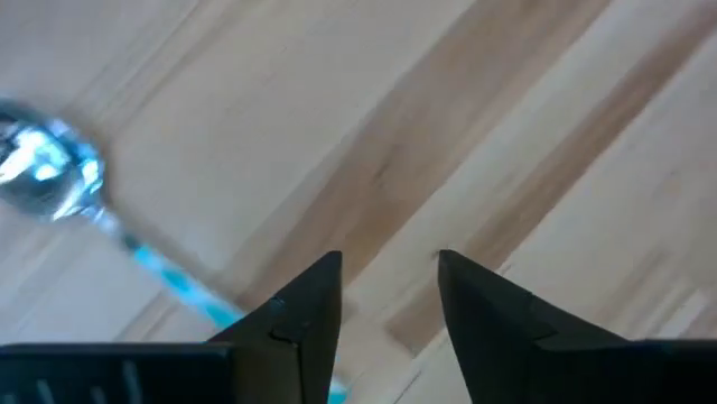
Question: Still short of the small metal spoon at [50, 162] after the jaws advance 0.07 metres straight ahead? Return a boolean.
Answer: False

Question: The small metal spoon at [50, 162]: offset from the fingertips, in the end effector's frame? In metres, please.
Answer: left by 0.122; up by 0.026; forward by 0.031

